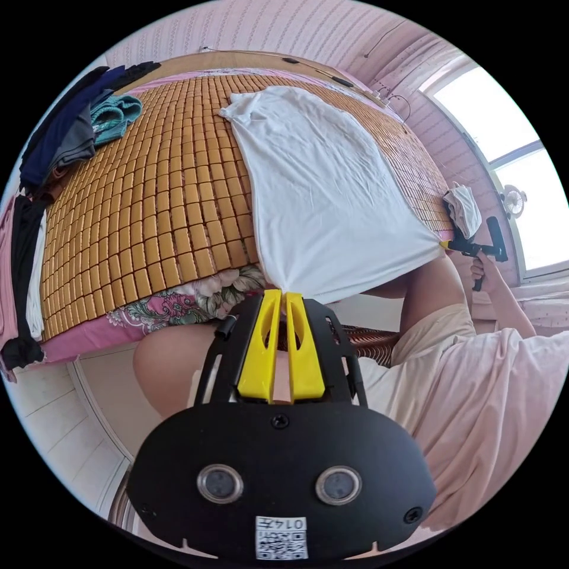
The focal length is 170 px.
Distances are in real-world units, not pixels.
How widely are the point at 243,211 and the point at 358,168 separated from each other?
30.4 cm

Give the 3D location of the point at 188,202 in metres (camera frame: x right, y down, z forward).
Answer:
(-0.143, -0.127, 0.196)

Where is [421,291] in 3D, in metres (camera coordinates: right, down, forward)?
(0.336, 0.004, 0.338)

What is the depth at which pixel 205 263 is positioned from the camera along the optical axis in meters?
0.197

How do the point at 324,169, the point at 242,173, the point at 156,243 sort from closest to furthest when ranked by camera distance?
the point at 156,243
the point at 242,173
the point at 324,169

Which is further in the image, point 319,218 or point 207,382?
point 319,218

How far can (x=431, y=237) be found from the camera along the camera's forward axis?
391mm

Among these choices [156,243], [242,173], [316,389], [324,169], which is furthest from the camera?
[324,169]

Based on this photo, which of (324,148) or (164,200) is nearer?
(164,200)

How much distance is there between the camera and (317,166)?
276 mm

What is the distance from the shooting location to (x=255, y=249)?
0.219m

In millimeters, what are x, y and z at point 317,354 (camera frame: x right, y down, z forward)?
(14, 31, 75)

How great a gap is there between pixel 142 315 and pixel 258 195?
24.1cm

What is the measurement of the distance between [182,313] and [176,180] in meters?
0.205

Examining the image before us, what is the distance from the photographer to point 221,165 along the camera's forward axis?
219 mm

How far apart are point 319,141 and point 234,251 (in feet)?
1.107

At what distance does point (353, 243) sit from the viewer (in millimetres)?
269

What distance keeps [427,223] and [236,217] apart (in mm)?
560

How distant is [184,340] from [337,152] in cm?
48.2

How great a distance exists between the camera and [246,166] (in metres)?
0.228

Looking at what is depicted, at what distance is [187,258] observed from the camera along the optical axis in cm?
18.9

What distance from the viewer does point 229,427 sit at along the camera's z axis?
42 millimetres

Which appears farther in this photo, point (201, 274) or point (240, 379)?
point (201, 274)
